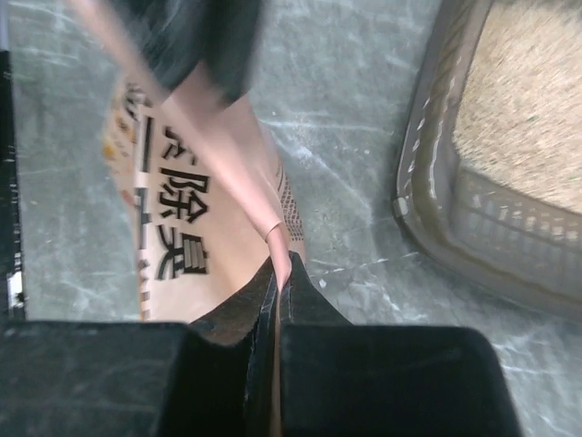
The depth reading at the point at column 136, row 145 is 15.3cm.
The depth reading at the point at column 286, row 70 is 35.5cm.
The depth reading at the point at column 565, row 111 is 32.8cm.
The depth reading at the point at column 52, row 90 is 35.3cm.
